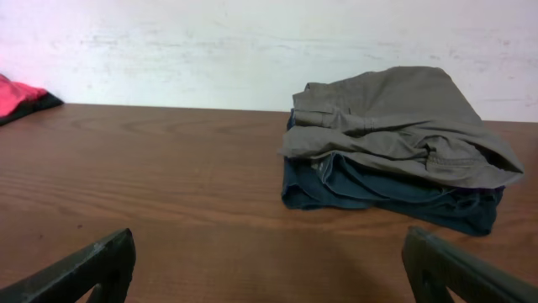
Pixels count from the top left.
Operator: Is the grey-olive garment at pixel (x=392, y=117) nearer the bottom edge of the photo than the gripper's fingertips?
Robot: No.
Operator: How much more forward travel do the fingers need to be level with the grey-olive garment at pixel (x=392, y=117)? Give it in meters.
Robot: About 0.240 m, forward only.
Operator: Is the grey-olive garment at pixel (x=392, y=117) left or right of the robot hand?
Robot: Right, judging by the image.
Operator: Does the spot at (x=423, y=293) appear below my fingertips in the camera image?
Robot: Yes.
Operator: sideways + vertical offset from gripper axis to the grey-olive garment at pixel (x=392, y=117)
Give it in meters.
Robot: Move 0.149 m to the right and 0.028 m down.
